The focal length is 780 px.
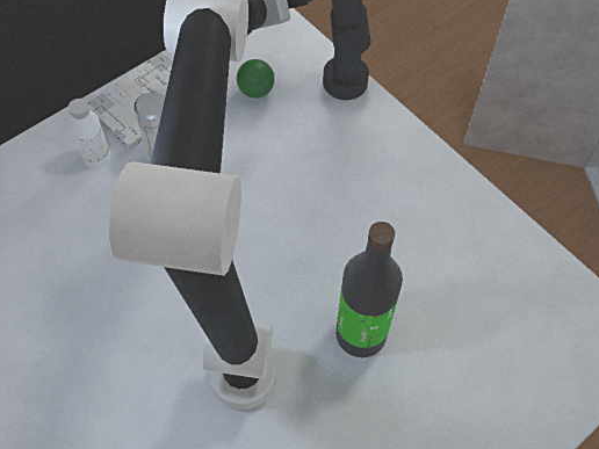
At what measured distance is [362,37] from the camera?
124.4 centimetres

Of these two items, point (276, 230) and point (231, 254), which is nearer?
point (231, 254)

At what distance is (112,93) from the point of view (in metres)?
1.355

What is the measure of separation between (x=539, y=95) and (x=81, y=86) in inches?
49.49

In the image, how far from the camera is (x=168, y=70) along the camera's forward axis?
4.536ft

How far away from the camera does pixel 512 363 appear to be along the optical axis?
112.8cm

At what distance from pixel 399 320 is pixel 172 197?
2.274 ft

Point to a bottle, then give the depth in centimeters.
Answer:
(369, 295), 96.1 centimeters

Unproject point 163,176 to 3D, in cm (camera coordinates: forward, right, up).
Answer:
(54.0, -9.4, 3.3)

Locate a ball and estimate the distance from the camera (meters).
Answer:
[255, 78], 1.318 meters

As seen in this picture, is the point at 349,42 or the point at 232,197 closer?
the point at 232,197

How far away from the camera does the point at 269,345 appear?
1016 millimetres

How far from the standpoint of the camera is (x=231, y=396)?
1.064m

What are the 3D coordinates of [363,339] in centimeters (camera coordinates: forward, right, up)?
(106.9, 8.9, -15.8)

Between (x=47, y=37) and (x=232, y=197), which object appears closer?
(x=232, y=197)

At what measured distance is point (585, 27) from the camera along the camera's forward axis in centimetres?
197.2

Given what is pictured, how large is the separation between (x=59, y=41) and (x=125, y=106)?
42.1 cm

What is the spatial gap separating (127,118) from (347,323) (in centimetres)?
55.0

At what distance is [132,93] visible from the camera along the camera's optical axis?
53.36 inches
